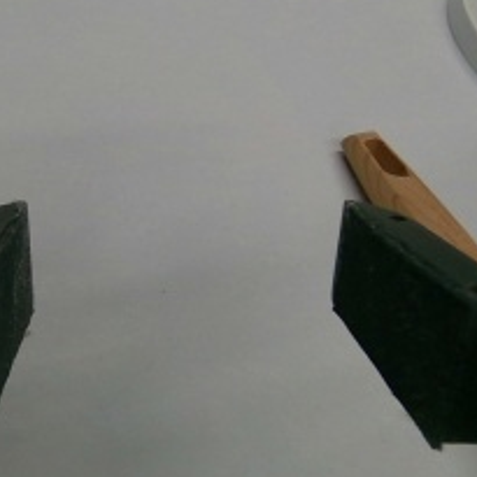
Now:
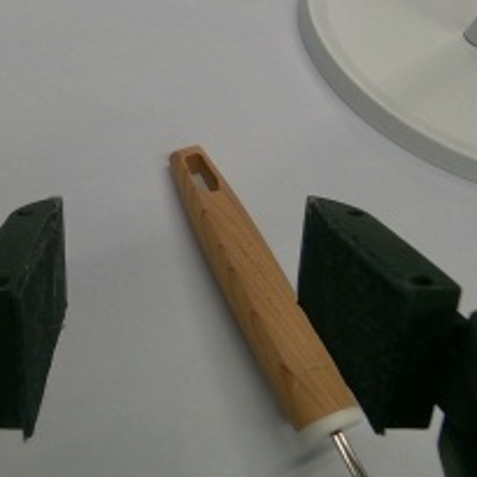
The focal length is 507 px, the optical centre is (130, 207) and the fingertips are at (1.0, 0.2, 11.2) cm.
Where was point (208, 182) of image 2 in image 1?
[387, 168]
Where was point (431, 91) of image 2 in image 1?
out of view
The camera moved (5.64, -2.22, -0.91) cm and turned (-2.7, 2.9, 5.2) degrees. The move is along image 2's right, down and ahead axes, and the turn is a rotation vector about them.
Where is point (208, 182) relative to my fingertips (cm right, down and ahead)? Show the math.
Match in image 1: (387, 168)
Lens distortion: small
With the camera's turn undone = (387, 168) rotated by (2.7, -2.9, -5.2) degrees = (351, 123)
Disparity in x = 351 - 208 = 143 px
Pixels from centre = 351 - 130 = 221 px
Depth = (focal length * move right - pixels from centre * move ahead) / disparity = (507 * 5.64 - 221 * (-0.91)) / 143 = (2859.48 - (-201.11)) / 143 = 3060.59 / 143 = 21.4 cm
Right of the camera = (x - centre x) * depth / focal length = (208 - 130) * 21.4 / 507 = 3.3 cm
Down from the camera = (y - centre y) * depth / focal length = (182 - 207) * 21.4 / 507 = -1.1 cm
From the fingertips = (right, down, depth) - fingertips = (3.3, -1.1, 21.4) - (1.0, 0.2, 11.2) = (2.3, -1.3, 10.2) cm
Is that point where the fingertips would close? no
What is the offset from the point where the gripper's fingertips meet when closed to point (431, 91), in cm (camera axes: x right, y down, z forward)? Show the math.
Match in image 1: out of view, so can't triangulate
Depth: about 25.7 cm
Right of the camera = (x - centre x) * depth / focal length = (431 - 130) * 25.7 / 507 = 15.3 cm
Down from the camera = (y - centre y) * depth / focal length = (91 - 207) * 25.7 / 507 = -5.9 cm
From the fingertips = (right, down, depth) - fingertips = (15.3, -5.9, 25.7) - (1.0, 0.2, 11.2) = (14.3, -6.1, 14.5) cm
Is that point where the fingertips would close? no
